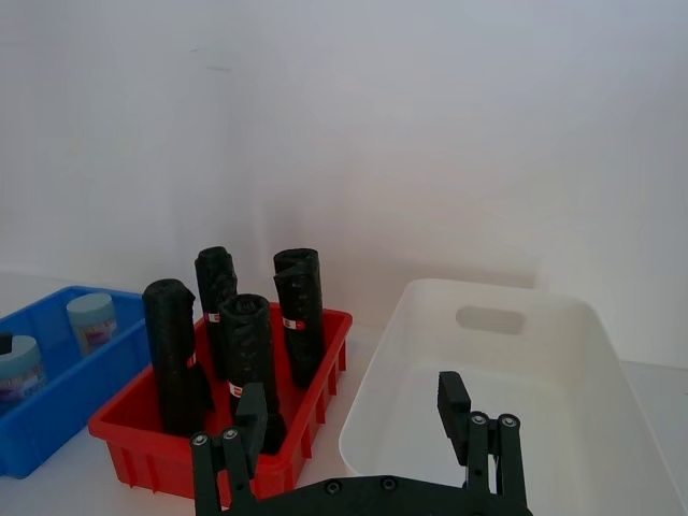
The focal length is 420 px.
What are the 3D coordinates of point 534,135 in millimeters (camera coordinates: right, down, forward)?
(213, -135, 464)

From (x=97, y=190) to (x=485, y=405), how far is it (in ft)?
2.103

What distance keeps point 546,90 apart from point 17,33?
70.3cm

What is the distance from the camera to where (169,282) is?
37.6cm

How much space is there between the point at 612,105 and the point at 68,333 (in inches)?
28.56

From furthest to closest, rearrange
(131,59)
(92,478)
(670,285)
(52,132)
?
(52,132) → (131,59) → (670,285) → (92,478)

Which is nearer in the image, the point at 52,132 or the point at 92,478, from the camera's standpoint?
the point at 92,478

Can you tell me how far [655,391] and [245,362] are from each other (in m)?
0.461

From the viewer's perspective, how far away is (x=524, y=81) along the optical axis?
1.467 feet

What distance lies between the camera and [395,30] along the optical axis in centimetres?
46.5

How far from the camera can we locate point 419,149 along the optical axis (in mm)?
507

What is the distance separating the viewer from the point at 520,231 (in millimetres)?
510

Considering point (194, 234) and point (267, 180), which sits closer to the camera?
point (267, 180)

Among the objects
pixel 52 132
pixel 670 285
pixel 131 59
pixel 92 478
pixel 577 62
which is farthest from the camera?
pixel 52 132

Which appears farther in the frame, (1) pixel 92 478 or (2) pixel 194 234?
(2) pixel 194 234

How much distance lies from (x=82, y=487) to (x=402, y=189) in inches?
17.77

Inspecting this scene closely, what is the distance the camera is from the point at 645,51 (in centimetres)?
40.7

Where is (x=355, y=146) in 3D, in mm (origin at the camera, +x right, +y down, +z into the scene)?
(16, -140, 529)

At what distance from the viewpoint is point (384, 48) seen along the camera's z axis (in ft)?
1.560

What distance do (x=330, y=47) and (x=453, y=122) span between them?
0.167 metres

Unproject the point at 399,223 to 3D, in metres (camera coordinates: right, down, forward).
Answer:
(0.074, -0.046, 0.551)

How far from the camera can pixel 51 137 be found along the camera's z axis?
0.648m

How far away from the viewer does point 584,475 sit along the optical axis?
1.191 ft
